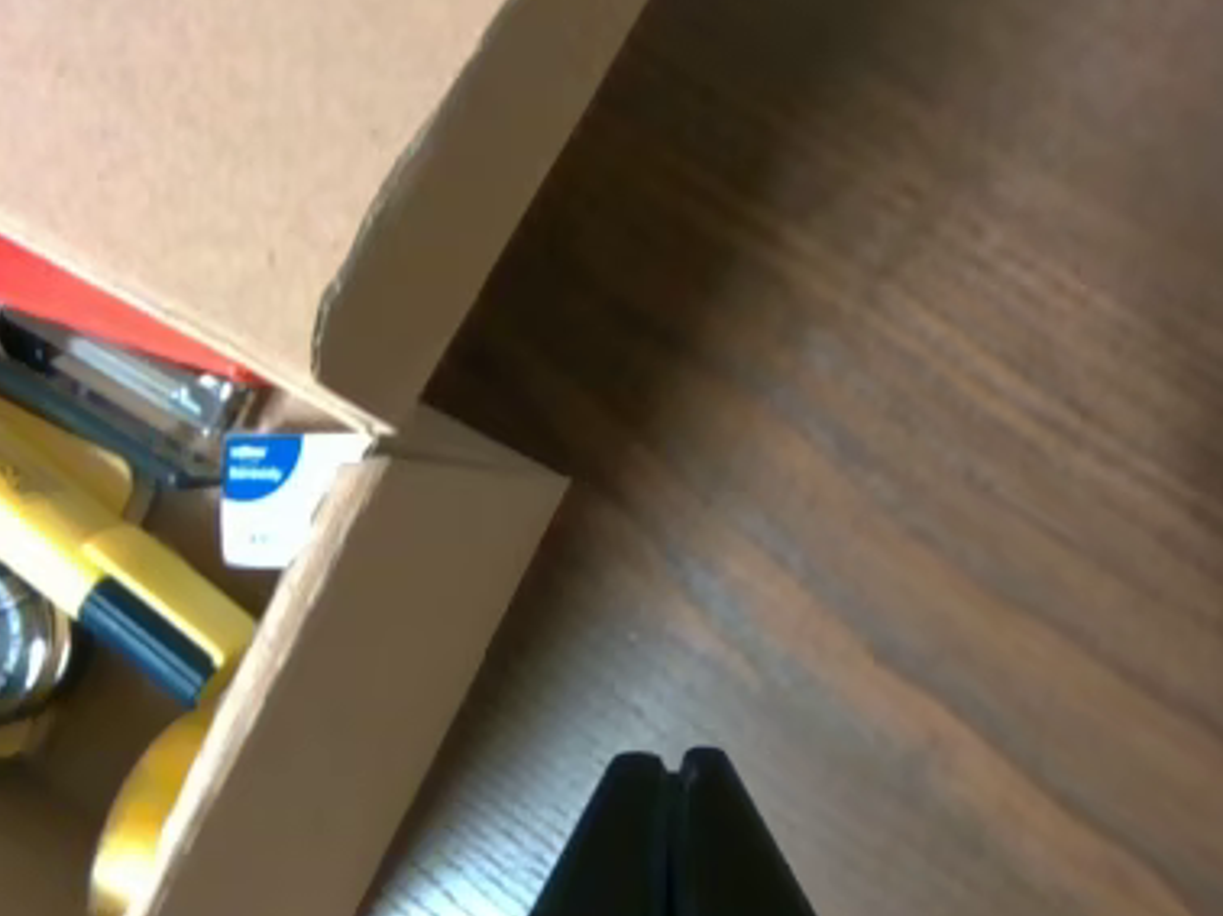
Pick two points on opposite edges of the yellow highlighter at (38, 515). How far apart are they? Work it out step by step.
Actual size ~ 2.4 cm
Opposite edges: (3, 561), (69, 477)
Size in the image = sqrt((69 - 3)**2 + (561 - 477)**2) = 107 px
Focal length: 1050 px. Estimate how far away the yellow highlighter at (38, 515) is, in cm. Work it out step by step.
Depth = focal length * actual size / size in the image = 1050 * 2.4 / 107 = 23.6 cm
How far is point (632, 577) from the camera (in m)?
0.239
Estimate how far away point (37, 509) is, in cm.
23.4
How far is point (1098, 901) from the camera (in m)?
0.215
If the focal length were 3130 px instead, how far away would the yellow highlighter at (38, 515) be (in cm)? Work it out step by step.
Depth = focal length * actual size / size in the image = 3130 * 2.4 / 107 = 70.2 cm
